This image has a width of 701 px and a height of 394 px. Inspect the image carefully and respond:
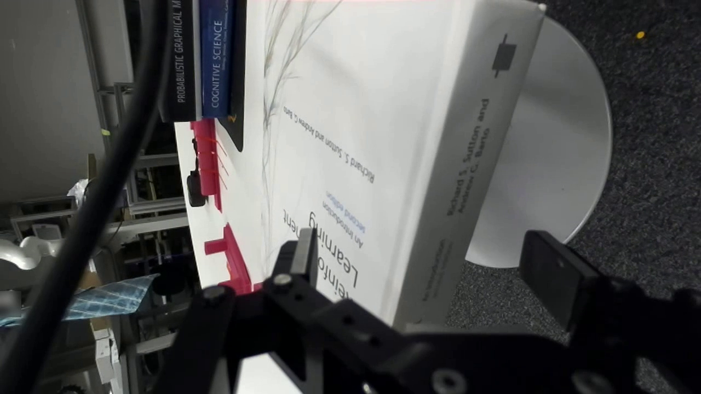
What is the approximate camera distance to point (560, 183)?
2.889 feet

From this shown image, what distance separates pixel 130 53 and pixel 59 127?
1068 millimetres

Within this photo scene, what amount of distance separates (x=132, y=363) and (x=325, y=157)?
366.6 cm

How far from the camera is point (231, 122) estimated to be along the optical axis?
521 mm

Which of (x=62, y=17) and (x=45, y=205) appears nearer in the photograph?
(x=62, y=17)

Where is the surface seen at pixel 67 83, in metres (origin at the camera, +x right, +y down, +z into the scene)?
(-2.780, -1.136, 3.762)

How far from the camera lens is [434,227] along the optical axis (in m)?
0.149

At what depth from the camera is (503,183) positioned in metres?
1.000

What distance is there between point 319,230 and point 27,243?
286.9 cm

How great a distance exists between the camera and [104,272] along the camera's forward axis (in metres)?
2.514

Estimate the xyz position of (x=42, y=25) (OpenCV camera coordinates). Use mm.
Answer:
(-2778, -1577, 3454)

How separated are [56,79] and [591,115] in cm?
455.7

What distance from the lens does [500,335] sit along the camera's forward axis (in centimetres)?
8.8

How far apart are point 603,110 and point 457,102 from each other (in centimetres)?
84.7

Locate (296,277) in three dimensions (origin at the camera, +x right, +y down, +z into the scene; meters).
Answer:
(-0.015, 0.025, 0.117)

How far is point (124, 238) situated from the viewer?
2.415 m

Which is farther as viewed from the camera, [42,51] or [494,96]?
[42,51]

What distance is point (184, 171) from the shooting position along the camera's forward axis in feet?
3.716

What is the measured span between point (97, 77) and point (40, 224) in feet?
5.642

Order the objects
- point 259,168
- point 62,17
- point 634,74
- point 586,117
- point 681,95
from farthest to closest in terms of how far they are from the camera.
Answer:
point 62,17 → point 586,117 → point 634,74 → point 681,95 → point 259,168

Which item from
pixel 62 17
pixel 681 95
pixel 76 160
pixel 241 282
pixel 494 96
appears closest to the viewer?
pixel 494 96

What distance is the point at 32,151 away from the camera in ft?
12.856
